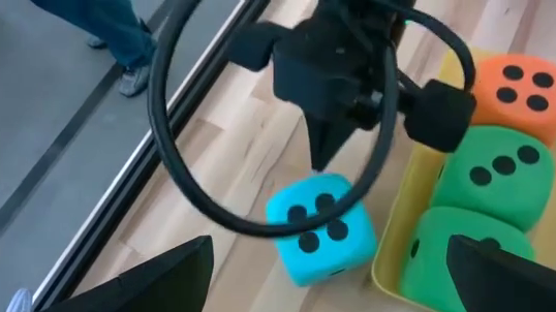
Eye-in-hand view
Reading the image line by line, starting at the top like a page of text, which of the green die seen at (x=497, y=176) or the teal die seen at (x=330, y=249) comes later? The teal die.
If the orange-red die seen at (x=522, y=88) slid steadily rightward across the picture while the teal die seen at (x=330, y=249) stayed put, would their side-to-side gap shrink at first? No.
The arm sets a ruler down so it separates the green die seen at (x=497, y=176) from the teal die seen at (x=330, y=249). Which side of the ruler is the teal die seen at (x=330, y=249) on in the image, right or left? Left.
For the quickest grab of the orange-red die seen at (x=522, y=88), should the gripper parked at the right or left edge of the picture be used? Right.
